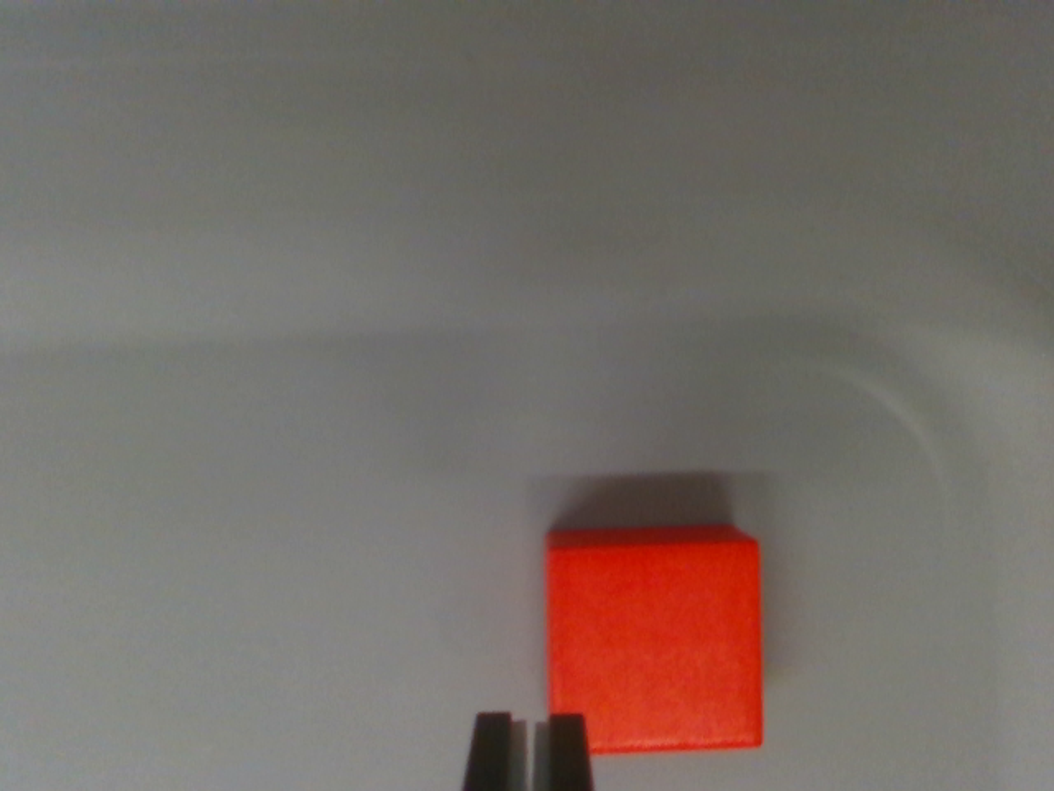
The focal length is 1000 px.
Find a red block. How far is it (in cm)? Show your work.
Position in the image: (652, 605)
Endpoints: (652, 529), (657, 750)
Size in pixels = sqrt((657 - 652)**2 + (750 - 529)**2) = 221 px
Real size ~ 4.6 cm
Depth = focal length * real size / size in pixels = 1000 * 4.6 / 221 = 20.8 cm
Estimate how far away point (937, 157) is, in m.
0.229
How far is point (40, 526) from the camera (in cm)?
22.5
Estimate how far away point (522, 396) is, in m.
0.229
